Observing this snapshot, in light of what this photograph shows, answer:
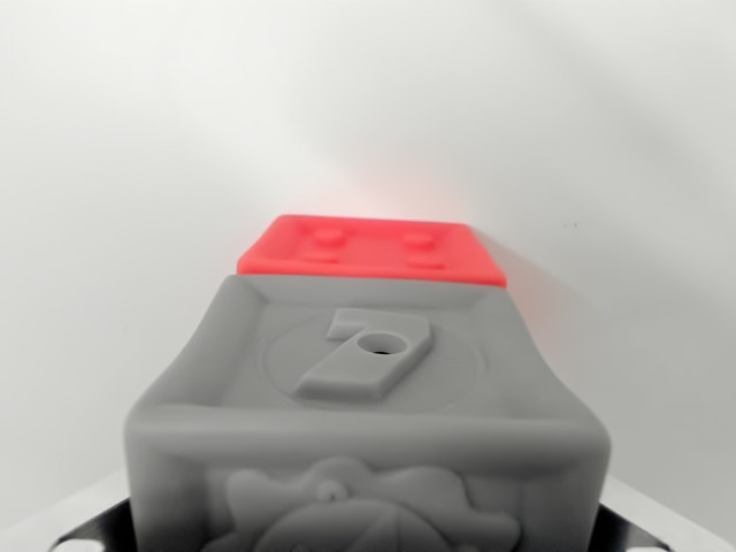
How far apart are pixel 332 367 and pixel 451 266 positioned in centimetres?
4.9

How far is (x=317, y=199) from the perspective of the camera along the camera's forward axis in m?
0.159

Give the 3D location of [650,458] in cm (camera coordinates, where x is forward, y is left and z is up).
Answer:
(18.3, -8.5, -5.6)

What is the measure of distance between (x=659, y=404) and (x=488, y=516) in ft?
0.418

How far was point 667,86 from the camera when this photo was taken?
0.497 feet

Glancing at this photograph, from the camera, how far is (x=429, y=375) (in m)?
0.084

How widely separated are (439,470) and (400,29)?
0.115m

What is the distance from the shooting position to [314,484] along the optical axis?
7.0cm

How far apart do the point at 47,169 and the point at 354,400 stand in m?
0.124

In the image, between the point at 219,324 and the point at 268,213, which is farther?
the point at 268,213

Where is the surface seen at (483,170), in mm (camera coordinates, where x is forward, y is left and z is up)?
(157, -29, 29)

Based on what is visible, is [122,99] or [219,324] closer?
[219,324]

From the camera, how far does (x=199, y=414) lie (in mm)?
70

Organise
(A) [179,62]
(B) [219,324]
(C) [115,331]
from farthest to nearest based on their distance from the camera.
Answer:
(C) [115,331] > (A) [179,62] > (B) [219,324]

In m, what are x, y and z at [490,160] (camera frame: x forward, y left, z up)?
(0.157, -0.030, 0.032)

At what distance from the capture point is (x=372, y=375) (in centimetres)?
7.9

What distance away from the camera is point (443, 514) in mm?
71

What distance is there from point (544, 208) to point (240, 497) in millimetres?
118

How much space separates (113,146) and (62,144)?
0.043 ft

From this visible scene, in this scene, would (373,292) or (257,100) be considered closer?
(373,292)

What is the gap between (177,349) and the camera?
17.2cm

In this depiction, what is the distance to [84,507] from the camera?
3.19 inches

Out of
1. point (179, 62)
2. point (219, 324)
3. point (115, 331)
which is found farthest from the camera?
point (115, 331)
